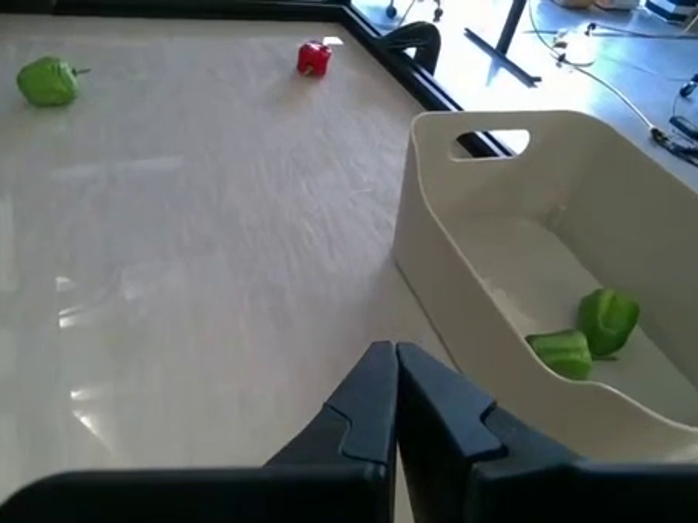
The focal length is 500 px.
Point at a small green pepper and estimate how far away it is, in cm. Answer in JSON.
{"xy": [46, 77], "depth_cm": 34.1}
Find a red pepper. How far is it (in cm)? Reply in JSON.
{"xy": [312, 53], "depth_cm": 45.2}
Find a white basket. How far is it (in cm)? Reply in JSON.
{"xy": [541, 225], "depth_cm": 34.7}
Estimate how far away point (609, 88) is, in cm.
300.1
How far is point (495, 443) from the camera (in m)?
0.063
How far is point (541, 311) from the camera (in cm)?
29.0
